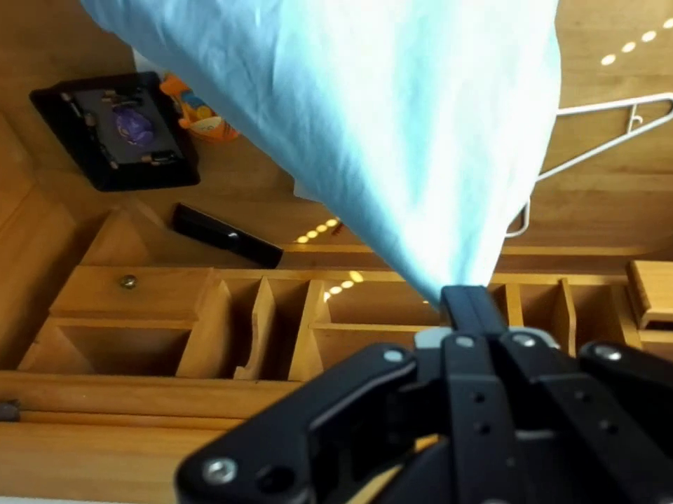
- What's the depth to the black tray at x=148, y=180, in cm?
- 80.7 cm
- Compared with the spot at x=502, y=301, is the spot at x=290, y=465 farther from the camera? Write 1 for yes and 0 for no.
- 0
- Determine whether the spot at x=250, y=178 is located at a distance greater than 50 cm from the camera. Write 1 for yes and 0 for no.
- 1
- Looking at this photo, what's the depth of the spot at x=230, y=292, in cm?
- 77.0 cm
